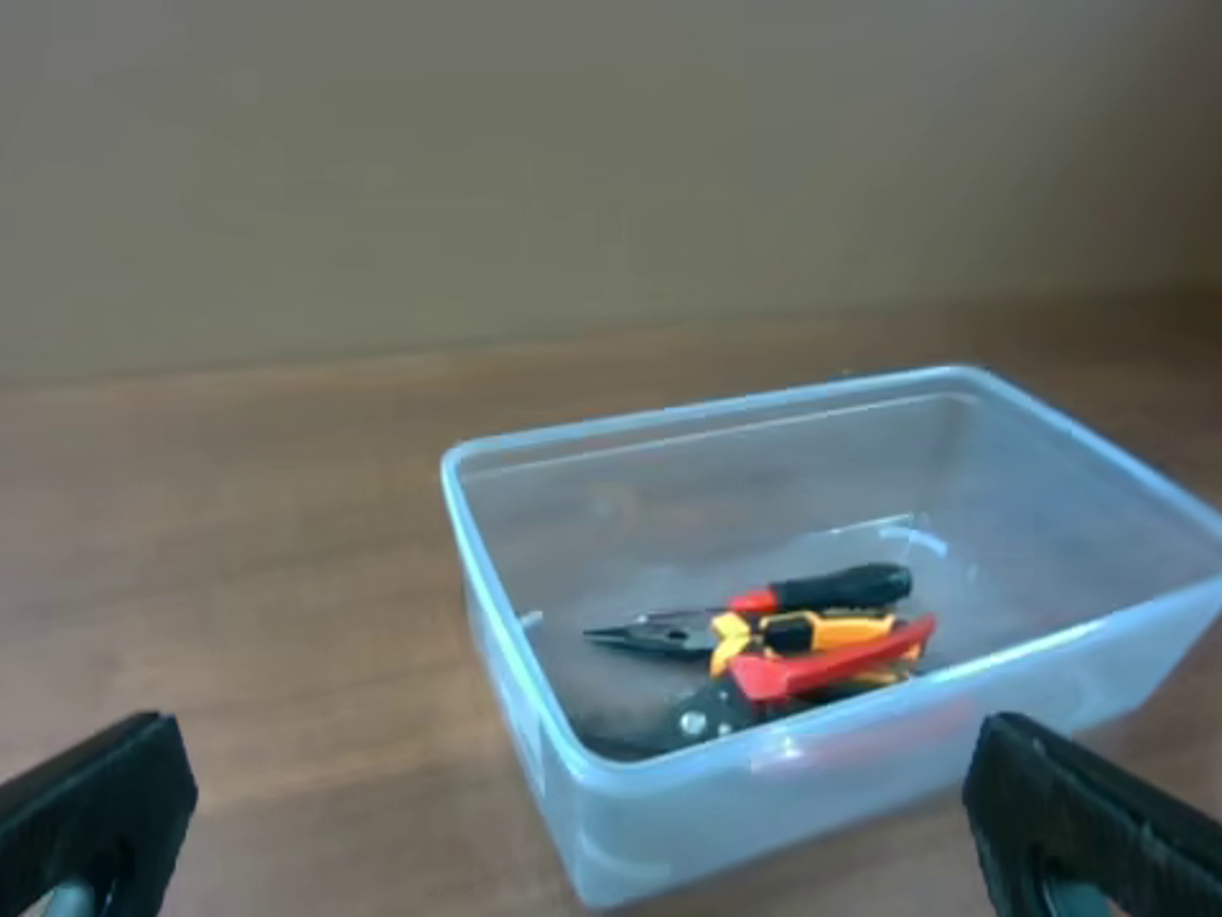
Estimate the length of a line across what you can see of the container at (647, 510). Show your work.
Physical span ≈ 19.8 cm
Edges: (797, 389), (940, 787)
Span in pixels = √((940 − 797)² + (787 − 389)²) = 423 px
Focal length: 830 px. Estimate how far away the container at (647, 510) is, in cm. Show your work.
Distance = focal length × physical span ÷ span in pixels = 830 × 19.8 ÷ 423 = 38.9 cm
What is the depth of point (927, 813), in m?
0.337
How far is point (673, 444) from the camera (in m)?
0.414
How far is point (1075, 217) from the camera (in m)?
0.807
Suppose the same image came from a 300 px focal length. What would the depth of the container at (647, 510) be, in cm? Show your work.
Distance = focal length × physical span ÷ span in pixels = 300 × 19.8 ÷ 423 = 14.0 cm
